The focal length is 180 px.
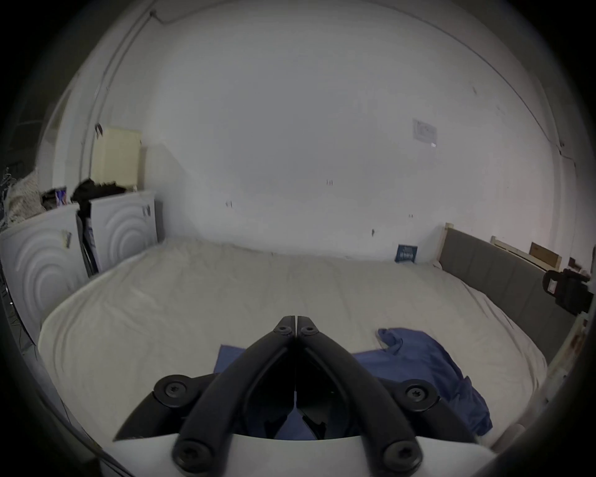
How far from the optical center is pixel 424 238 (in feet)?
3.698

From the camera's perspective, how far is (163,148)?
1.029 meters

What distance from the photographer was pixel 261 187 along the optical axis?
1.096 meters

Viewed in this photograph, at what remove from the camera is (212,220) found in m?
1.170

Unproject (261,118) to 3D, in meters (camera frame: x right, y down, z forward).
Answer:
(-0.243, -0.791, 0.970)

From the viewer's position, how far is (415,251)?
1.156 meters

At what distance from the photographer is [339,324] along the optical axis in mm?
506

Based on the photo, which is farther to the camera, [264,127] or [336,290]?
[264,127]

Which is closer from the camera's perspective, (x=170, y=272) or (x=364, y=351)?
(x=364, y=351)

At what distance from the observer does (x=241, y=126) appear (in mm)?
987

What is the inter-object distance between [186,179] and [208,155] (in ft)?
0.831

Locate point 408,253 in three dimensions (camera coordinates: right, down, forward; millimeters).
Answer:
(827, 107, 1163)

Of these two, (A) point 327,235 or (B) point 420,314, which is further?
(A) point 327,235

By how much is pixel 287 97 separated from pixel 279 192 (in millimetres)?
662

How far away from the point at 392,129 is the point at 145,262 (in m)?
1.667

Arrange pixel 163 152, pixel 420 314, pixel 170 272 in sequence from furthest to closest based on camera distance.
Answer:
pixel 163 152 > pixel 170 272 > pixel 420 314

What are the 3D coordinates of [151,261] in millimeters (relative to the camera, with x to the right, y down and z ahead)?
(-742, 110, 689)

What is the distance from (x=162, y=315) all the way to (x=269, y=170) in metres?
0.970

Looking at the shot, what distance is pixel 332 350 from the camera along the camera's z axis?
0.070 meters

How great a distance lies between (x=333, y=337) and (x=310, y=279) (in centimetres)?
34.9

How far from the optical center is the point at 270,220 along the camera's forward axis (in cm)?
114.9

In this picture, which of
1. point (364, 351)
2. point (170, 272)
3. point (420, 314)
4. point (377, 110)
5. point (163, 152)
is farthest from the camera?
point (163, 152)

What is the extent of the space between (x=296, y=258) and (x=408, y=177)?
0.941 metres
